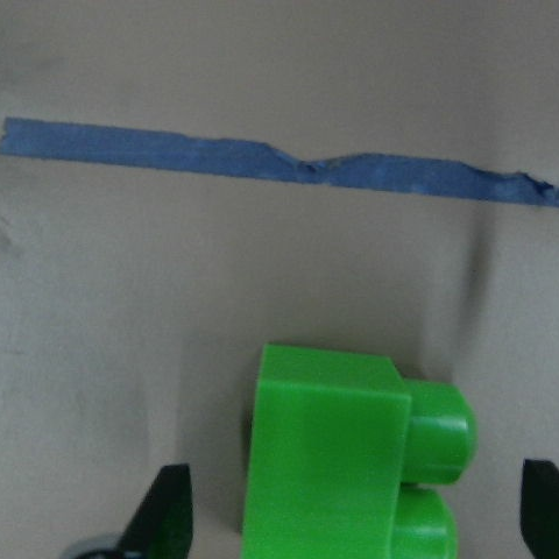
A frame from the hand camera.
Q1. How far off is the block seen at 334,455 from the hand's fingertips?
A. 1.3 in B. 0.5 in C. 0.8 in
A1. A. 1.3 in

